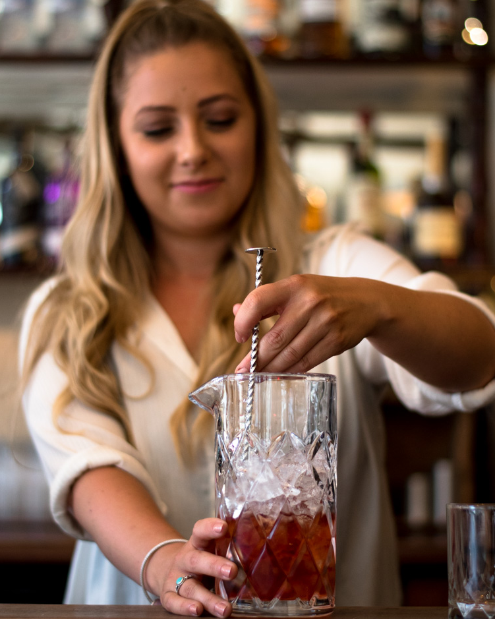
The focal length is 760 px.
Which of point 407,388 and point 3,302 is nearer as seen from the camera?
point 407,388

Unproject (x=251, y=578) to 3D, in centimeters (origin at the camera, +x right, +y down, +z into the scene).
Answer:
(0, 23, 65)

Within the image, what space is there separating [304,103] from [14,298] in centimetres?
106

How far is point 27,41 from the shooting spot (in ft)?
6.95

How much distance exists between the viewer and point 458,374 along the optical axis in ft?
3.10

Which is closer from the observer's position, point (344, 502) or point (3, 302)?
point (344, 502)

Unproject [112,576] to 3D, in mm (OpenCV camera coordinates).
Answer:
(-213, 421, 1199)

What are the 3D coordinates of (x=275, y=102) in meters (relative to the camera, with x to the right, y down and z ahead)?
(0.05, -0.38, 1.39)

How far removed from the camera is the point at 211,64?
4.08 ft

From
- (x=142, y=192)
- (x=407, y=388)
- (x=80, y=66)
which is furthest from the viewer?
(x=80, y=66)

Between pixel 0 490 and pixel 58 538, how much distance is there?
299 millimetres

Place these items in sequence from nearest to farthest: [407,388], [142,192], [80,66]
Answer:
[407,388], [142,192], [80,66]

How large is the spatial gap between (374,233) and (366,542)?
103 cm

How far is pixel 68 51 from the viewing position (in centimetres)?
206

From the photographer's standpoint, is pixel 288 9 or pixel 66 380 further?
pixel 288 9

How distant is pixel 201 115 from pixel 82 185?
309 millimetres

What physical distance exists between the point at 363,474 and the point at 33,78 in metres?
1.52

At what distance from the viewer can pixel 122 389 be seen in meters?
1.24

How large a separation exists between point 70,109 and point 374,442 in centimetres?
153

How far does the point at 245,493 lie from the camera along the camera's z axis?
67cm

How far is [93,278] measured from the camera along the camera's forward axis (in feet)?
4.34

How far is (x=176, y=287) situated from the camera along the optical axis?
138cm

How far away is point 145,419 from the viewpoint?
1.22 m
